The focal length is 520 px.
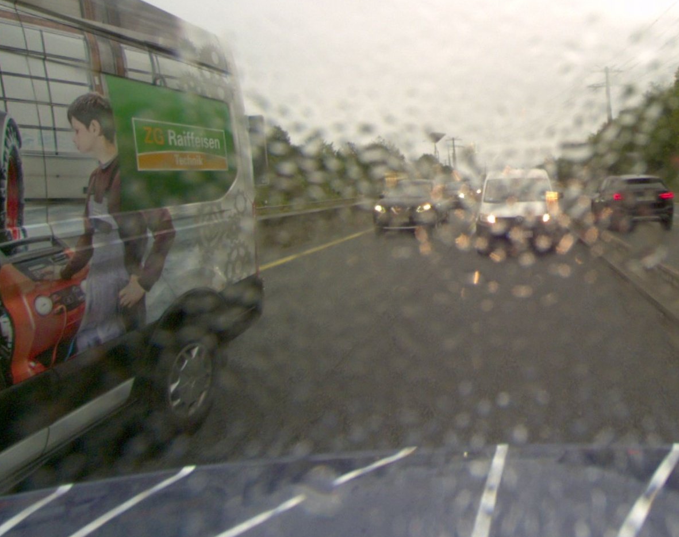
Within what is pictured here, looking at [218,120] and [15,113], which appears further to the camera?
[218,120]

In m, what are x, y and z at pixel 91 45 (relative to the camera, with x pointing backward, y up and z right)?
(-3.12, 1.18, -1.22)

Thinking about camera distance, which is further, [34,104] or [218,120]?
[218,120]

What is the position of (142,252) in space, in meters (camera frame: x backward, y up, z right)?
(-3.40, 0.12, -1.00)

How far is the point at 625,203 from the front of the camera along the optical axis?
10913 millimetres

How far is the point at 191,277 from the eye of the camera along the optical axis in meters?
3.87

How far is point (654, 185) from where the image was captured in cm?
989

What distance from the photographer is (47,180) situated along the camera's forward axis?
9.28 feet

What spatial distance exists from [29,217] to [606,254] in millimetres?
8299

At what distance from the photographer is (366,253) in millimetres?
12933

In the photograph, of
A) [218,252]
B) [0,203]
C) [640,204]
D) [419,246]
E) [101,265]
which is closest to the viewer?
[0,203]

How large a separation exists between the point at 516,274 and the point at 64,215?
732 centimetres

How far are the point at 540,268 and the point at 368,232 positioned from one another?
9.63 metres

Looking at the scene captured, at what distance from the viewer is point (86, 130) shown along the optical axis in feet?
10.0

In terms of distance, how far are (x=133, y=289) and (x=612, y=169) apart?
67953 mm

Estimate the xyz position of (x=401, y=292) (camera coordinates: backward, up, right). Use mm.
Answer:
(-8211, -376, 1024)

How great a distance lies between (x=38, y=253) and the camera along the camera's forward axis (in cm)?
283

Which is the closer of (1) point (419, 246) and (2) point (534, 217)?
(2) point (534, 217)

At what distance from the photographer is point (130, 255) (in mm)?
3275

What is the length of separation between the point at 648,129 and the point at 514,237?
42.4 meters

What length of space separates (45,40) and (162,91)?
81 cm

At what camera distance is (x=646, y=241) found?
38.0ft

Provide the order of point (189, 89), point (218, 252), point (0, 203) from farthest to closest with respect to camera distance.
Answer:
point (218, 252) → point (189, 89) → point (0, 203)
